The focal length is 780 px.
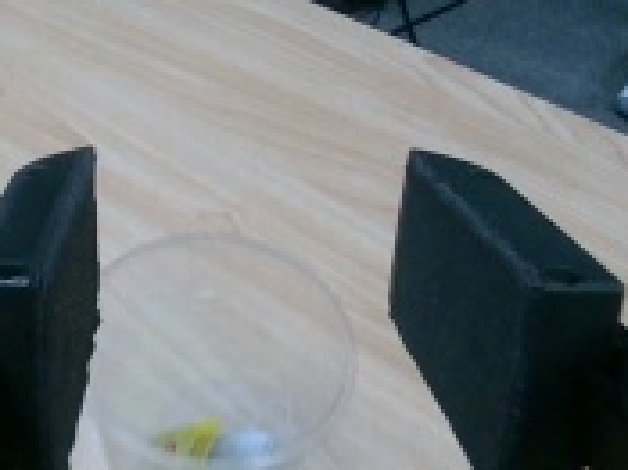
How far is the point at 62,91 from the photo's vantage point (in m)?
0.398

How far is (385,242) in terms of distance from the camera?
0.359 meters

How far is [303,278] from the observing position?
21.3 centimetres

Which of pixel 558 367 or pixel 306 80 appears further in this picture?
pixel 306 80

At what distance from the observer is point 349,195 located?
0.376m

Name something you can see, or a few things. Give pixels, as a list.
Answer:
- clear cup [224,403]

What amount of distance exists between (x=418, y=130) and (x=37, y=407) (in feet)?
1.186

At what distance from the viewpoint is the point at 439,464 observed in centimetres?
28.8

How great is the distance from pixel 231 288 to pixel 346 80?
0.244m

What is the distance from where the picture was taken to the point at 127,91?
406 mm

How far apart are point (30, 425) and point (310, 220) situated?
29.0 cm

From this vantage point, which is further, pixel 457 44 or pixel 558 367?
pixel 457 44

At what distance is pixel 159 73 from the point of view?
1.383ft

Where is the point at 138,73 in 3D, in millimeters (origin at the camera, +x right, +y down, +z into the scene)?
(-98, -89, 419)

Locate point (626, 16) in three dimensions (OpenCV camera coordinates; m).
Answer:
(0.667, -0.481, 1.815)

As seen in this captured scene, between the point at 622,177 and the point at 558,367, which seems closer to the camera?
the point at 558,367

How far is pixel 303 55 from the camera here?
0.451 m

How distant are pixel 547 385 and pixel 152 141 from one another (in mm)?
323
